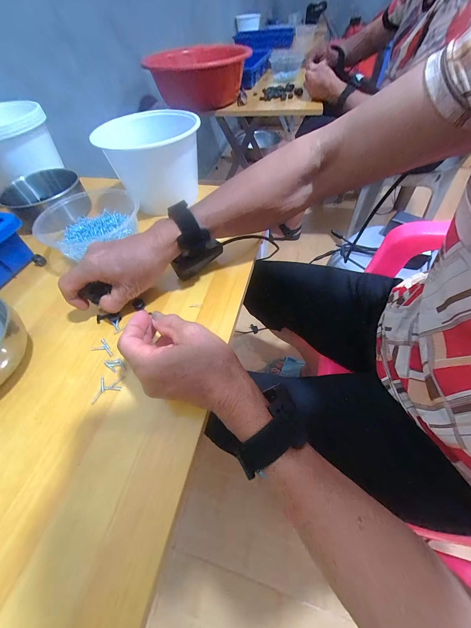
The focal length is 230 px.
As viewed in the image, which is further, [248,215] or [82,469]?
[248,215]

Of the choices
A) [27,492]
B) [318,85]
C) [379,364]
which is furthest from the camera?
[318,85]

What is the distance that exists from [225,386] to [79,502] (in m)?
0.151

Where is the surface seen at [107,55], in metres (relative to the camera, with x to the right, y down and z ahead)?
(-0.377, -0.760, 0.682)

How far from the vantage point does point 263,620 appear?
46.9 centimetres

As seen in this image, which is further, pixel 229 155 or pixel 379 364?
pixel 229 155

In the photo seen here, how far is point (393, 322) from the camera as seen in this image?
0.307 m

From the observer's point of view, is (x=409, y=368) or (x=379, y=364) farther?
(x=379, y=364)

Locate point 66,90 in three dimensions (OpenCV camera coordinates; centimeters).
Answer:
(-53.5, -70.9, 73.6)

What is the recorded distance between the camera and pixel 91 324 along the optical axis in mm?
291

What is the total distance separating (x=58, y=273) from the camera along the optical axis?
0.350m

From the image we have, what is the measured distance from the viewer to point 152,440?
208 millimetres

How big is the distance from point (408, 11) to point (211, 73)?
23.50 inches

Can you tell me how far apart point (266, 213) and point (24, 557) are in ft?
1.196

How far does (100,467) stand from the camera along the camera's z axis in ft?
0.649

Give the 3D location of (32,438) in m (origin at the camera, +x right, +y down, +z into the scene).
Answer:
(-0.192, 0.117, 0.219)

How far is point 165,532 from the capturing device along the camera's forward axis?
172 millimetres

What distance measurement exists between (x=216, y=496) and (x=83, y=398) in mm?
524

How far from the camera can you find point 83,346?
0.274 metres

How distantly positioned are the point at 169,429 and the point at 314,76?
1033 millimetres

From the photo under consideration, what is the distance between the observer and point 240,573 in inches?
19.91

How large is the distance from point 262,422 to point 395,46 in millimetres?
1117

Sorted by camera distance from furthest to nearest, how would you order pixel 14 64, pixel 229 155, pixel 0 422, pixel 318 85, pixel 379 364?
1. pixel 229 155
2. pixel 318 85
3. pixel 14 64
4. pixel 379 364
5. pixel 0 422
